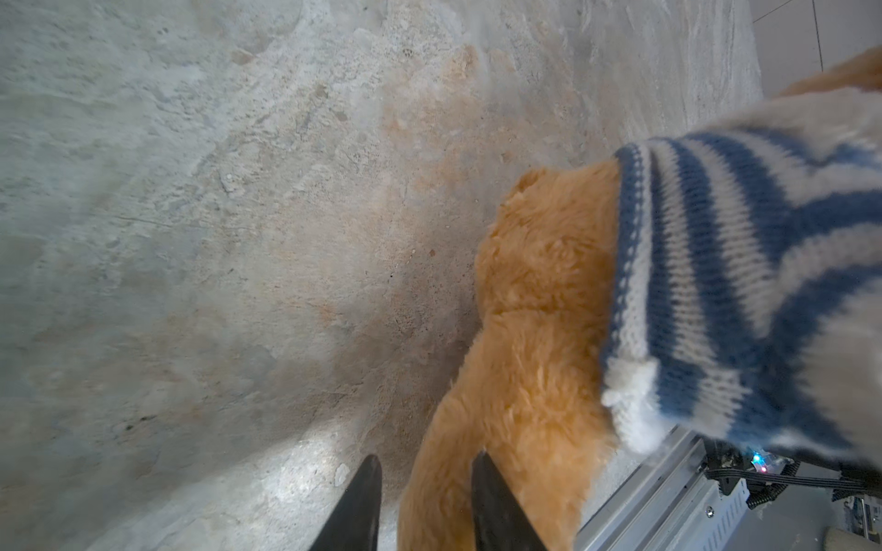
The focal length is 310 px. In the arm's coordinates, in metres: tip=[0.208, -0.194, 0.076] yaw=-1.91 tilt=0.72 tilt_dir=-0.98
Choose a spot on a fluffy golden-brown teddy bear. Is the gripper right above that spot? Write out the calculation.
Fluffy golden-brown teddy bear: at (522, 408)
Going straight down, the gripper lands at: (412, 461)
Error right in the image ≈ 0.028 m
Error up in the image ≈ 0.017 m
Image right, in the arm's axes = (cos(yaw), sin(yaw)) = (cos(-1.91), sin(-1.91)) = (-0.333, -0.943)
Image up, in the arm's axes = (-sin(yaw), cos(yaw)) = (0.943, -0.333)
Move = error right * image right + error up * image up = 0.028 * (-0.333, -0.943) + 0.017 * (0.943, -0.333) = (0.007, -0.032) m
Goal = tip + move = (0.208, -0.194) + (0.007, -0.032) = (0.215, -0.226) m
Length of the move = sqrt(0.007^2 + (-0.032)^2) = 0.033 m
Lined up (within 0.02 m)? 0.033 >= 0.02, so no
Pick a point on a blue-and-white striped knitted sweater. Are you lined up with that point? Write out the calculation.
Blue-and-white striped knitted sweater: at (745, 345)
Going straight down, the gripper lands at: (412, 461)
Error right in the image ≈ 0.054 m
Error up in the image ≈ 0.037 m
Image right, in the arm's axes = (cos(yaw), sin(yaw)) = (cos(-1.91), sin(-1.91)) = (-0.333, -0.943)
Image up, in the arm's axes = (-sin(yaw), cos(yaw)) = (0.943, -0.333)
Move = error right * image right + error up * image up = 0.054 * (-0.333, -0.943) + 0.037 * (0.943, -0.333) = (0.017, -0.063) m
Goal = tip + move = (0.208, -0.194) + (0.017, -0.063) = (0.225, -0.257) m
Length of the move = sqrt(0.017^2 + (-0.063)^2) = 0.065 m
Lined up (within 0.02 m)? 0.065 >= 0.02, so no
